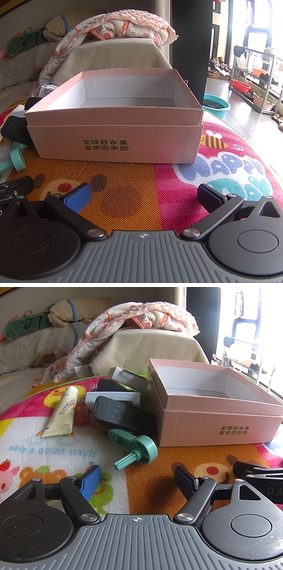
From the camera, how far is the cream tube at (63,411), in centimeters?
22.7 cm
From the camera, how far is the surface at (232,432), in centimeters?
19.8 cm
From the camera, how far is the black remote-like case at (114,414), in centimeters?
19.1 cm
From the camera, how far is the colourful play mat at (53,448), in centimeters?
18.3 cm
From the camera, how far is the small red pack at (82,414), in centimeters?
24.0 cm
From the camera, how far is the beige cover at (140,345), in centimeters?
42.3 cm
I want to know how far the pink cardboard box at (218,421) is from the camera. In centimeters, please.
18.8 cm
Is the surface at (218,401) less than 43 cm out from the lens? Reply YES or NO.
YES
